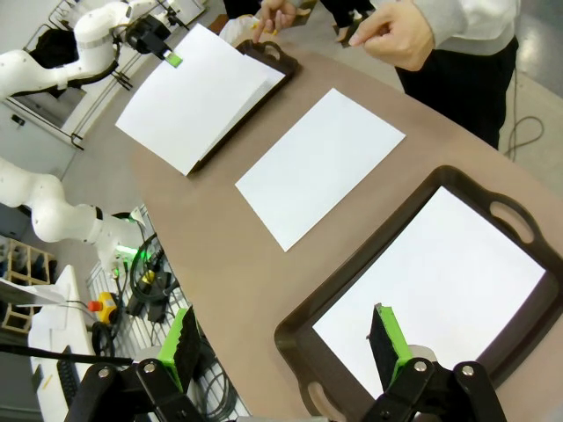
When you look at this picture and think about how far things are from the camera, which would you say is nearer, the surface at <534, 208> or the surface at <32, 129>?
the surface at <534, 208>
Which is the more faraway one, the surface at <278, 61> or the surface at <426, 358>?
the surface at <278, 61>
how far is the surface at <534, 208> from the surface at <244, 348> in real life
Roughly is fine.
approximately 21 inches
From the camera, how far is the surface at <537, 72>? Roughly is fine.
approximately 48 inches
Can you tell me which is farther away, the surface at <130, 52> or the surface at <244, 348>?
the surface at <130, 52>
